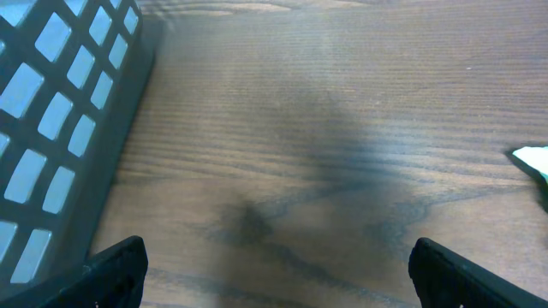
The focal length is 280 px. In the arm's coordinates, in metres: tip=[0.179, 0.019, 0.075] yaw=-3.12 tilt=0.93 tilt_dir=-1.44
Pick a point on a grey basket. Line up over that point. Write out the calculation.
Grey basket: at (77, 56)
Where the gripper would land: (291, 270)
Gap right in the picture ~ -0.120 m
Gap up in the picture ~ 0.111 m
Picture right, in the arm's axes = (cos(yaw), sin(yaw)) = (cos(-3.12), sin(-3.12)) = (-1.000, -0.022)
Picture up, in the arm's axes = (-sin(yaw), cos(yaw)) = (0.022, -1.000)
Move = gap right * picture right + gap up * picture up = -0.120 * (-1.000, -0.022) + 0.111 * (0.022, -1.000) = (0.122, -0.108) m
Goal = tip + move = (0.179, 0.019) + (0.122, -0.108) = (0.301, -0.089) m
Length of the move = sqrt(0.122**2 + (-0.108)**2) = 0.163 m
Already lined up (within 0.02 m)? 0.163 >= 0.02, so no
